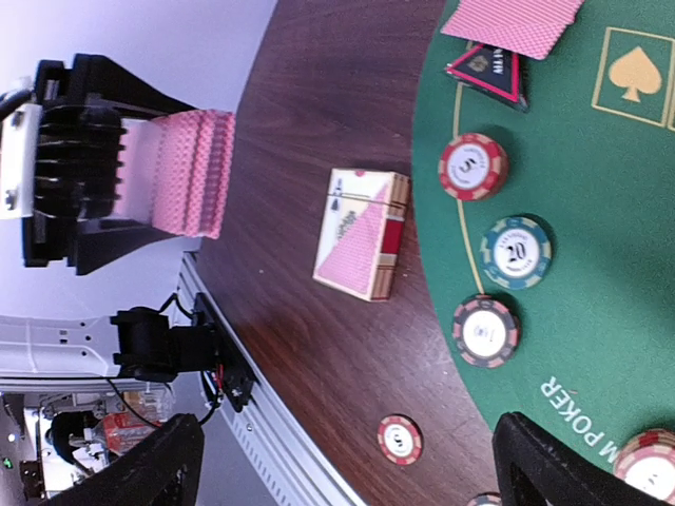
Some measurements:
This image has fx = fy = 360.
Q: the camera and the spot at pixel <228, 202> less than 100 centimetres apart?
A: yep
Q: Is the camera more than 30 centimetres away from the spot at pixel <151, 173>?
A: nope
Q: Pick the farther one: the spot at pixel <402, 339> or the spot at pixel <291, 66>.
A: spot at pixel <291, 66>
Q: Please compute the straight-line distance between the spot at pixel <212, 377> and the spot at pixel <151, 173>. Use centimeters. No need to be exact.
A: 39
